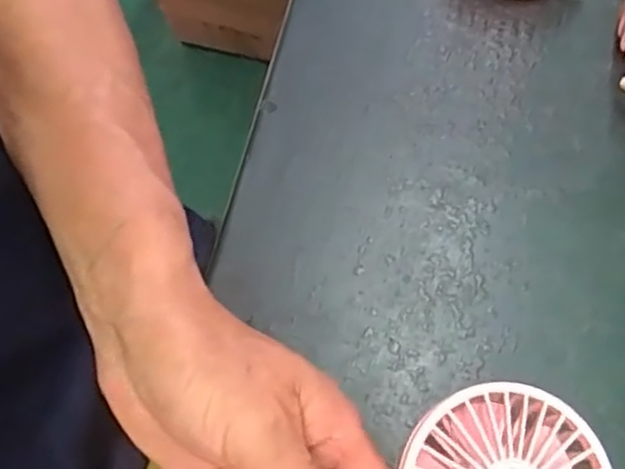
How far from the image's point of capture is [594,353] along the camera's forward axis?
320 mm

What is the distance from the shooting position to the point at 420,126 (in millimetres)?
367

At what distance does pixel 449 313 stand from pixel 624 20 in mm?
193

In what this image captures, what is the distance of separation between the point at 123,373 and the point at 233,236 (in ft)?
0.331

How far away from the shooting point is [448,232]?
34.6cm

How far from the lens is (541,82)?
0.366m

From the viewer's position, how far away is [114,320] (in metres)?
0.282

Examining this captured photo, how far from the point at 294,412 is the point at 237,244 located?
0.379 feet

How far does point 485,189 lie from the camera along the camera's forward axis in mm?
352

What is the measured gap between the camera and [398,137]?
1.206 feet

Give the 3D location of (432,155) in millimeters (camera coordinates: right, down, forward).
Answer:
(67, -44, 361)

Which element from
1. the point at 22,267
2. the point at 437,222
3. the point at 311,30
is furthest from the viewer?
the point at 311,30

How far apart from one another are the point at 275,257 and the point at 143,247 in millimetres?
84

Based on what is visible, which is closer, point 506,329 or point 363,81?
point 506,329

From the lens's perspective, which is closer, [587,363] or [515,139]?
[587,363]

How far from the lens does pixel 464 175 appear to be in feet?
1.166

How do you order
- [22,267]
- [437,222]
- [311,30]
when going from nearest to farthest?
1. [22,267]
2. [437,222]
3. [311,30]

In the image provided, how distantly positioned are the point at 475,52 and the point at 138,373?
25.3cm

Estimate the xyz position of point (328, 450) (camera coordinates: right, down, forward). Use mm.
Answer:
(8, 89, 282)

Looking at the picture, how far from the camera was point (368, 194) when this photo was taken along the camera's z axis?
360mm

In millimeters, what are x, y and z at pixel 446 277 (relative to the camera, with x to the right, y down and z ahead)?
(70, 22, 340)

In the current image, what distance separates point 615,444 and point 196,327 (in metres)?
0.198
